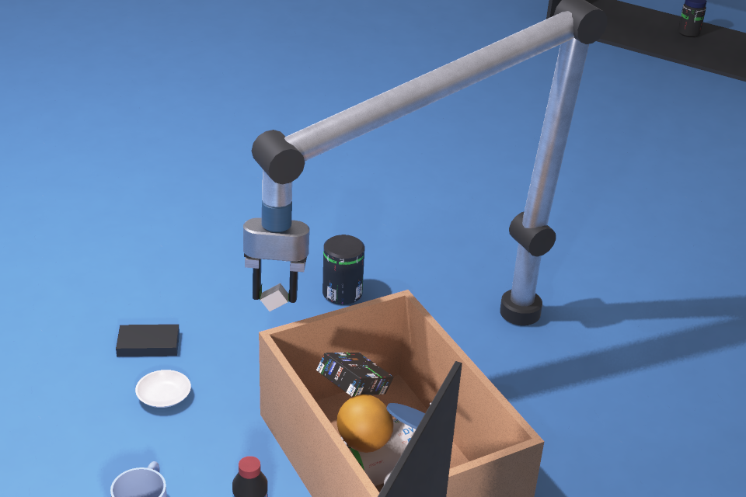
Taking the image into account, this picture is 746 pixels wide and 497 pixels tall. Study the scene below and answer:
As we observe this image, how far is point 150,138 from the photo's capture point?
2.492m

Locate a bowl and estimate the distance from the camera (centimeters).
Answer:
(162, 388), 180.9 centimeters

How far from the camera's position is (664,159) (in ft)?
8.268

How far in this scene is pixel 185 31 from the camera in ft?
9.775

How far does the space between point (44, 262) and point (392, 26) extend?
4.449 feet

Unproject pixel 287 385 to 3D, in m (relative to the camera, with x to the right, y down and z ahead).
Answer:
(-0.125, 0.200, 1.617)

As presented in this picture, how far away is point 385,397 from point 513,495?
0.338m

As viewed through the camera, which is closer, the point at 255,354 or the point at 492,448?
the point at 492,448

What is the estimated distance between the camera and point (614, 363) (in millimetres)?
1920

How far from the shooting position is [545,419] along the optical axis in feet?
5.889

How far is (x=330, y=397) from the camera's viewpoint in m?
1.810

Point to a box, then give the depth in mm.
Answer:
(354, 373), 1580 mm

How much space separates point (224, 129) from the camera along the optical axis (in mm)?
2543

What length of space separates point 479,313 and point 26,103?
4.104ft

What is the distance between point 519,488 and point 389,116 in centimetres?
56.2

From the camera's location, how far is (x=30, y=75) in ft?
8.931

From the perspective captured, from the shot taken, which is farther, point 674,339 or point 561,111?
point 674,339

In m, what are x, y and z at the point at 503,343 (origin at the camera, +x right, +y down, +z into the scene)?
(0.231, 0.168, 1.950)
